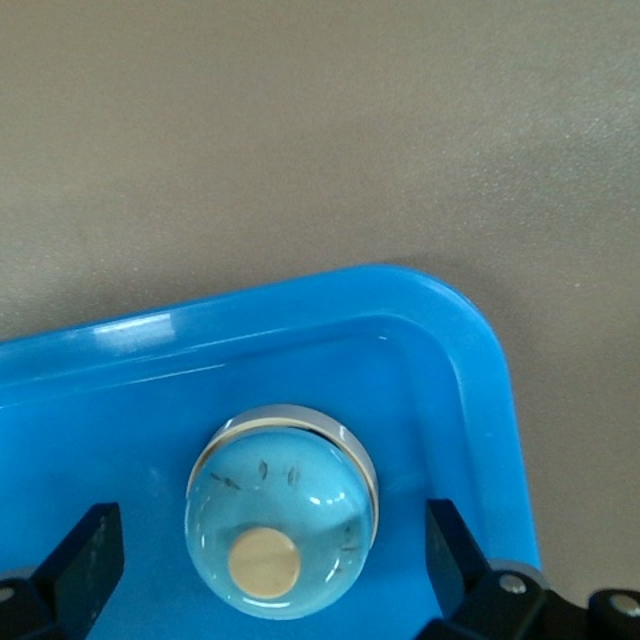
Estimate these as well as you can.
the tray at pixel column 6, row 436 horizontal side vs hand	left
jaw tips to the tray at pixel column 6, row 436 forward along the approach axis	0.029 metres
